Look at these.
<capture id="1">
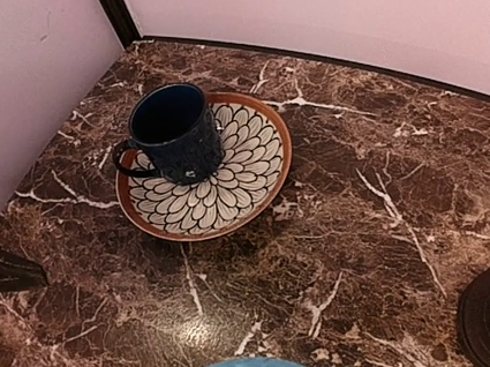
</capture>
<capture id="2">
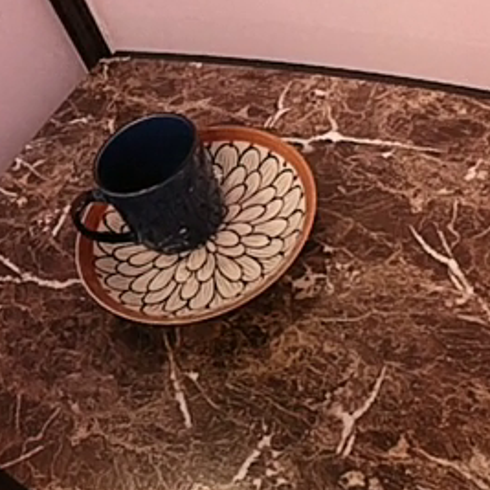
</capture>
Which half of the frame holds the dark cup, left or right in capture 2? left
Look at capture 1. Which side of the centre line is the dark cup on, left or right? left
